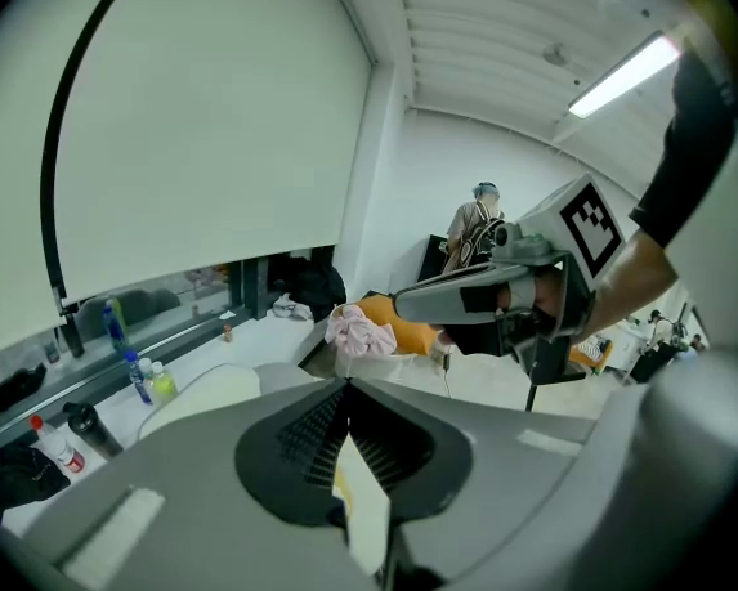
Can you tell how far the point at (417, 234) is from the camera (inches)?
approximately 99.7 inches
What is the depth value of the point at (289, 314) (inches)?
approximately 44.3 inches
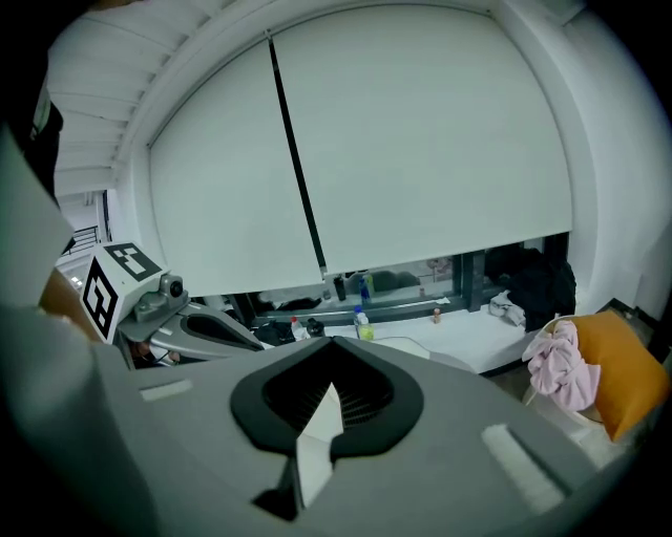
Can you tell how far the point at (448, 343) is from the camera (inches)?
approximately 25.8 inches
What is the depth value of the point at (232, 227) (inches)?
approximately 34.1 inches
